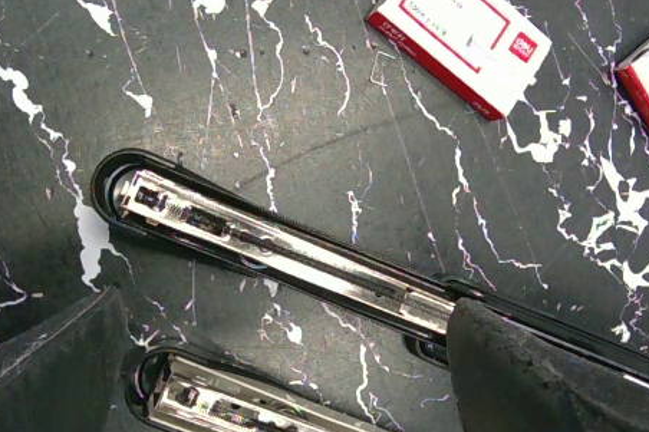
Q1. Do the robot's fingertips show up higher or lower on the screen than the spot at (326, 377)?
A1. The robot's fingertips are higher in the camera image.

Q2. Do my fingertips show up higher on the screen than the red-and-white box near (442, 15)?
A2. No.

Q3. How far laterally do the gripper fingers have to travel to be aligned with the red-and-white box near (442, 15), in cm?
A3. Looks like 6.2cm to the right.

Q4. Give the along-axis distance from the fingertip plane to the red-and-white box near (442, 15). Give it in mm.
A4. 139mm forward.

